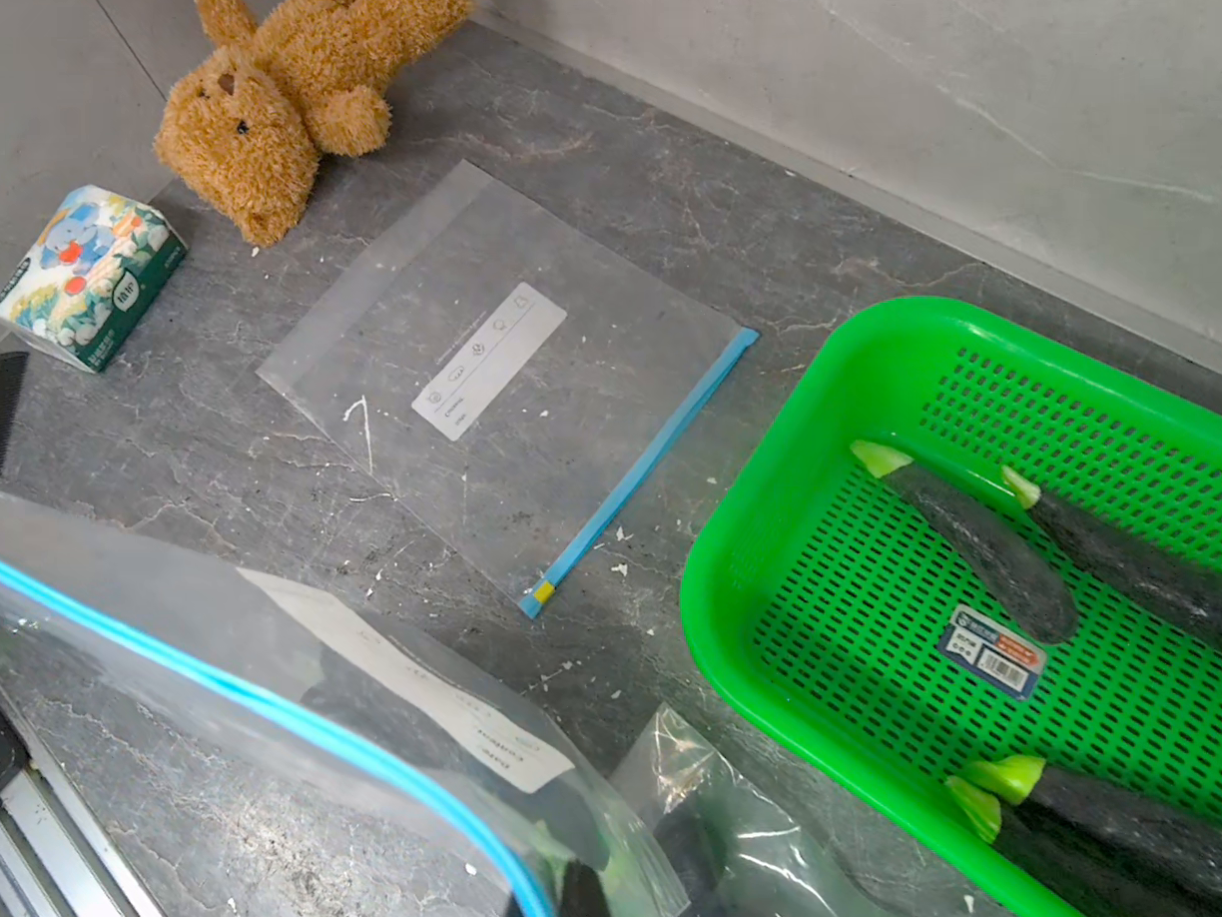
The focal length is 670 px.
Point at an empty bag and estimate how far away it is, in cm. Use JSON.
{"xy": [502, 378], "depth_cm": 53.7}
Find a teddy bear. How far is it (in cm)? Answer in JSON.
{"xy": [284, 88], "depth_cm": 59.4}
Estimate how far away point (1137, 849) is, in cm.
34.7
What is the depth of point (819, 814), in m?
0.404
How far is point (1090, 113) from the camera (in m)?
0.429
